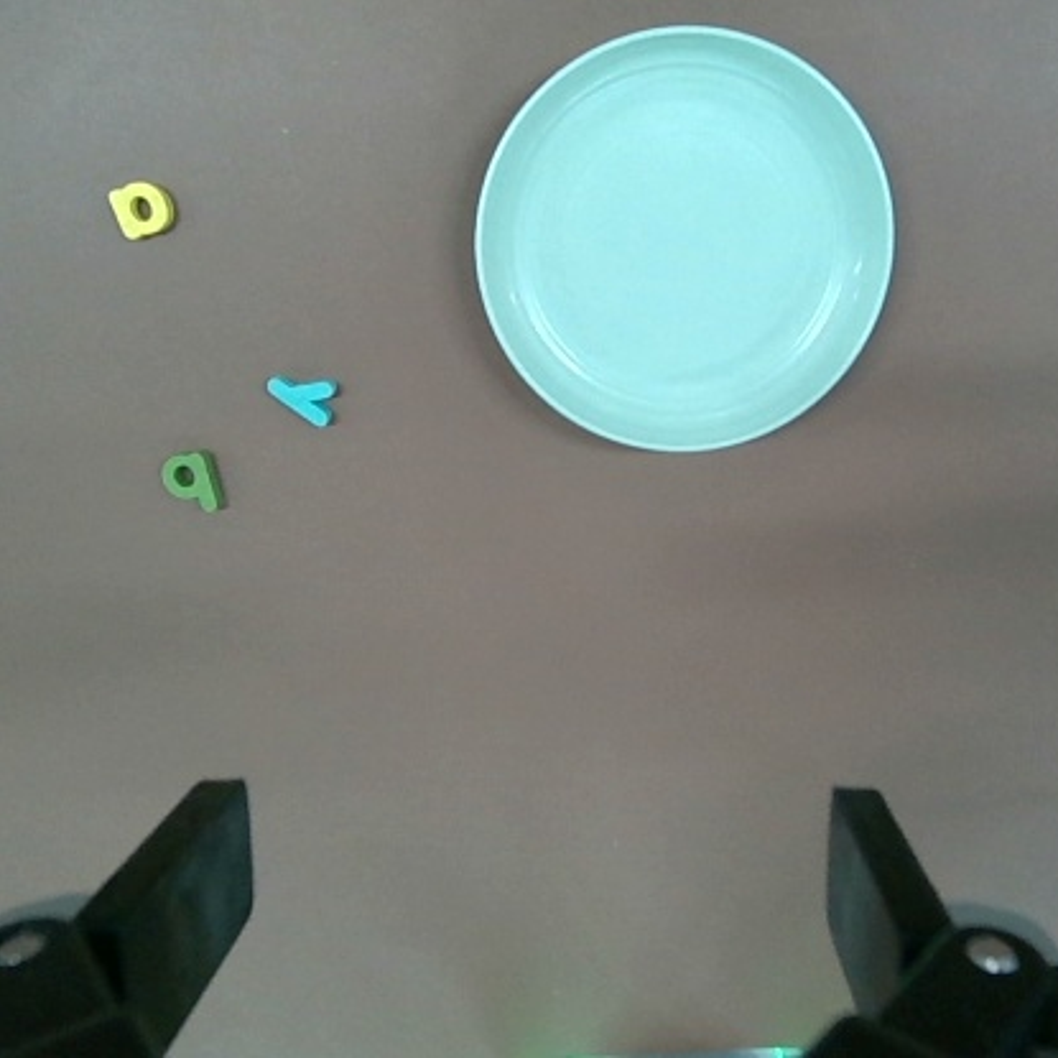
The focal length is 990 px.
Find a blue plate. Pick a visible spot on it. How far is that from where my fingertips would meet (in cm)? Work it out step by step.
Where the fingertips would meet: at (547, 809), depth: about 16.4 cm
Blue plate: at (689, 228), depth: about 48.5 cm
Forward = object depth - fingertip depth = 48.5 - 16.4 = 32.1 cm
Right of the fingertips: about 4.8 cm
Down from the fingertips: about -16.9 cm
Distance = sqrt(forward^2 + right^2 + down^2) = sqrt(32.1^2 + 4.8^2 + (-16.9)^2) = 36.6 cm
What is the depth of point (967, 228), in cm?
49.3
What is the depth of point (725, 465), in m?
0.522
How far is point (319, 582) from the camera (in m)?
0.534
